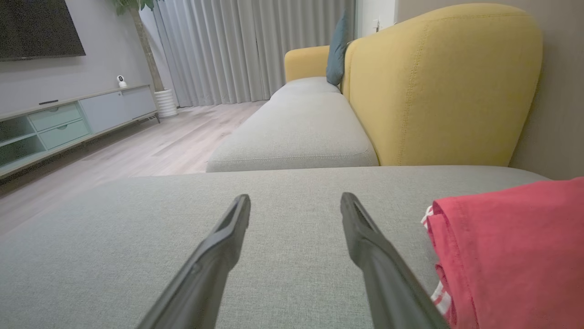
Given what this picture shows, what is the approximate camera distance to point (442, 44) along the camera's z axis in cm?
45.8

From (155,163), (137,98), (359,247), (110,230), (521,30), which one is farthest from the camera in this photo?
(137,98)

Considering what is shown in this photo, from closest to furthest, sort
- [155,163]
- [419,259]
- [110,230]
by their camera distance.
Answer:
[419,259]
[110,230]
[155,163]

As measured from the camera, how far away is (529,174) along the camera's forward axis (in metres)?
0.431

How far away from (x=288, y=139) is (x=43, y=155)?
2.144 m

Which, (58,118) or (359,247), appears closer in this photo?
(359,247)

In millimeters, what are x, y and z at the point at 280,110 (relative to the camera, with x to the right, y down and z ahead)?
(-57, -357, 1117)

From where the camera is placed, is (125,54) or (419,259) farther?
(125,54)

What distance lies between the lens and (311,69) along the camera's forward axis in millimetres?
2592

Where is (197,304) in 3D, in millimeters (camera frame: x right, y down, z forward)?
(-26, 33, 61)

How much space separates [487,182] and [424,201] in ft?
0.500

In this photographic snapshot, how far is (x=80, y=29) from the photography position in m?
2.216

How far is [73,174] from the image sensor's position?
1.678 meters

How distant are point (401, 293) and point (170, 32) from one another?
4530 mm

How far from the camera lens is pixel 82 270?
0.976 ft

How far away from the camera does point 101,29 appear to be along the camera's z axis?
2460 mm

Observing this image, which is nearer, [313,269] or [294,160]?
[313,269]

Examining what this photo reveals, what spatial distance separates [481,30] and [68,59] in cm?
325.9

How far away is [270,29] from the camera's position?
10.709ft

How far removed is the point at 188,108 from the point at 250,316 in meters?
4.266

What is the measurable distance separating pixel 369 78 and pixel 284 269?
2.722ft

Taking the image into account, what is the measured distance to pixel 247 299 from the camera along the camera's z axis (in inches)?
9.37

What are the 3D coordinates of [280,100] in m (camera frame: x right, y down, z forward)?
(-0.075, -0.537, 1.462)
